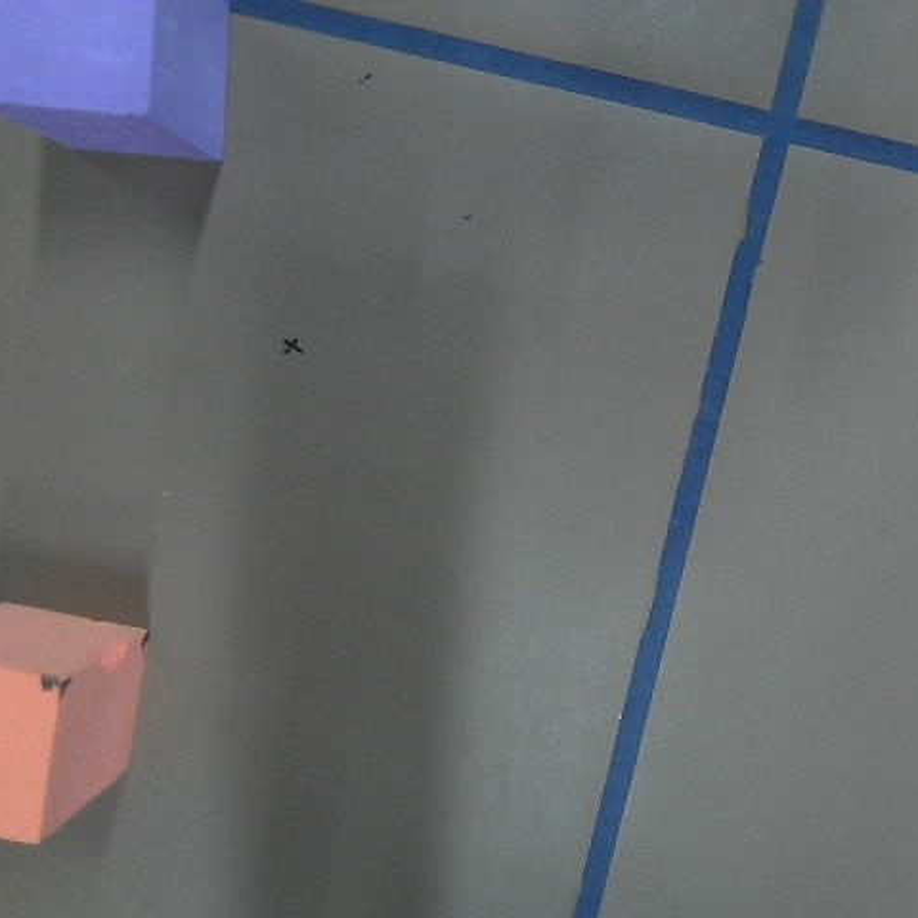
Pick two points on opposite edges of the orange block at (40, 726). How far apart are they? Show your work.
Real size ≈ 8.6 cm
Edges: (23, 840), (58, 613)
Size in the image = sqrt((58 - 23)^2 + (840 - 613)^2) = 230 px
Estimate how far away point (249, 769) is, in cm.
36.2
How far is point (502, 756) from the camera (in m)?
0.362
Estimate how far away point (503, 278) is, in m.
0.346
